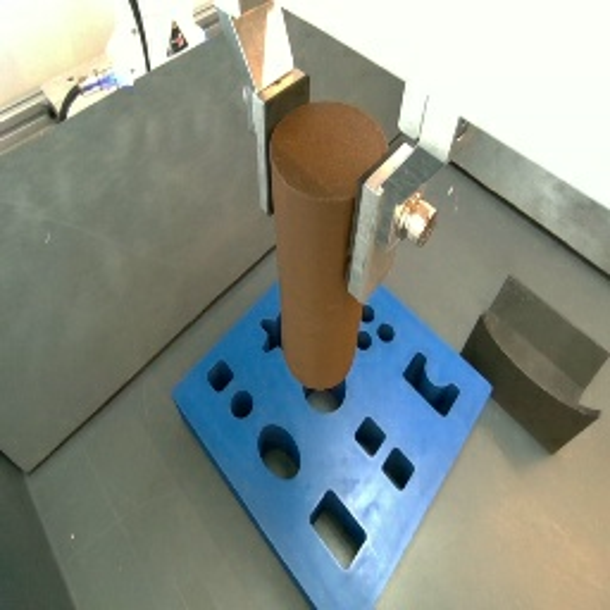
Is the smooth brown cylindrical peg near (318, 239) further away from the camera than point (403, 573)? (yes/no)
no

What's the z-distance of point (565, 330) from the camera? Use centimeters. Leave out the unit.
42.5

Tell me the distance from the viewpoint to point (415, 227). Use centimeters. Leave out the unit.
11.5

Let me know the depth of point (265, 584). Use centimeters. Leave out the unit.
33.6

Does point (270, 208) lie farther from the camera than point (106, 39)? (yes/no)
no

Estimate the camera's range to point (48, 25). Use centimeters. Leave out the unit.
62.5

